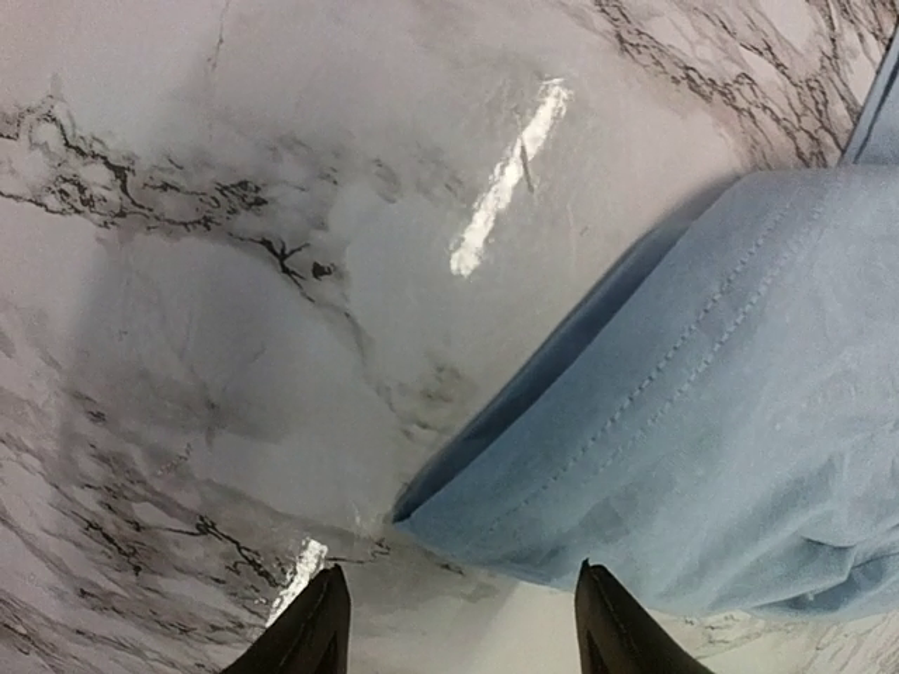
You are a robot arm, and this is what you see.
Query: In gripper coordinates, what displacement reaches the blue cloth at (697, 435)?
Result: right 5.3 centimeters, up 2.8 centimeters, forward 1.8 centimeters
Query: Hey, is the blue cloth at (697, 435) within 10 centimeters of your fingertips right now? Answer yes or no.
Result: yes
